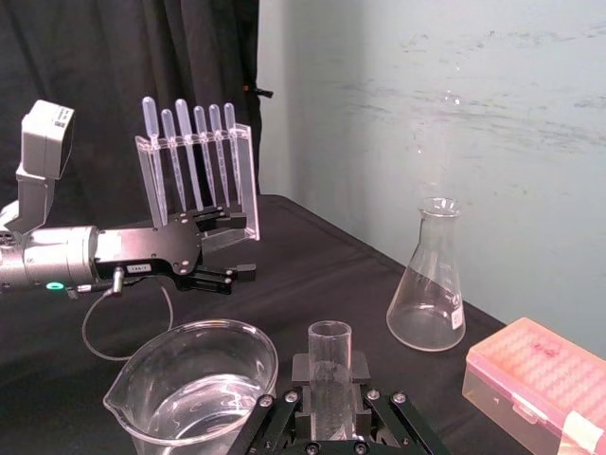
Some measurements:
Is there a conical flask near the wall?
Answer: Yes, a clear one.
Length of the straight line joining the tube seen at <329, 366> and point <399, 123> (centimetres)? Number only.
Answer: 79.9
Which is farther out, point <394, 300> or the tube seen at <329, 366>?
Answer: point <394, 300>
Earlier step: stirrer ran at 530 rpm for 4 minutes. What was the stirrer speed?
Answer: 530 rpm
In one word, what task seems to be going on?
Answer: Labwork
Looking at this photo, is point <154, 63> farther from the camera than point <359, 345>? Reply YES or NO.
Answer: YES
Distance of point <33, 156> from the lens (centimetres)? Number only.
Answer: 26.0
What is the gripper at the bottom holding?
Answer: It is holding a clear, upright cylindrical tube.
